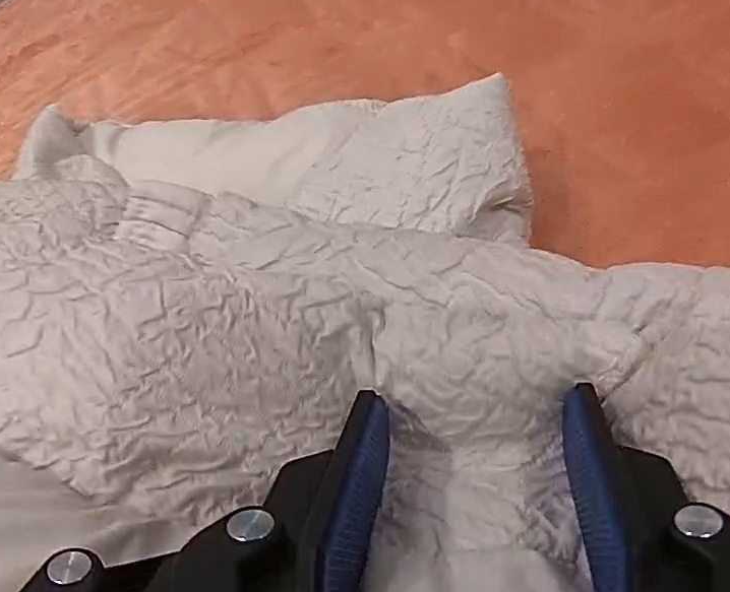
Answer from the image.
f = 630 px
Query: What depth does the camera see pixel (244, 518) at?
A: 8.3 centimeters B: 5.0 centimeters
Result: A
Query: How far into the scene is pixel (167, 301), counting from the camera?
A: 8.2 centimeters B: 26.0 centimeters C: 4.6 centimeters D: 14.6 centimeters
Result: D
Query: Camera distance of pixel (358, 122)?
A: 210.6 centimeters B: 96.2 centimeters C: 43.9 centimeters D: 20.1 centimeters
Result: D
